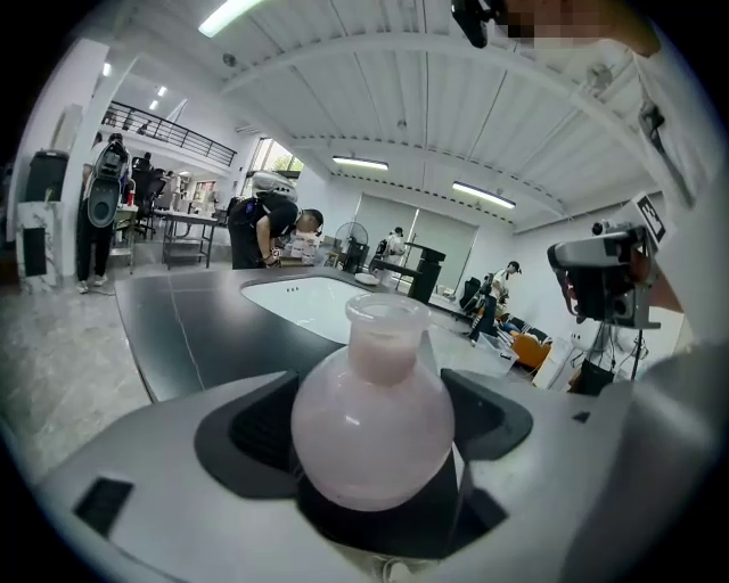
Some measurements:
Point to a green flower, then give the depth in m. No green flower visible
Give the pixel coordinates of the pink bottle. (371, 427)
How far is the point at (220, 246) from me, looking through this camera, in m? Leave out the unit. 2.46
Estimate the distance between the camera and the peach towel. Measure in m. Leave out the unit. Not found
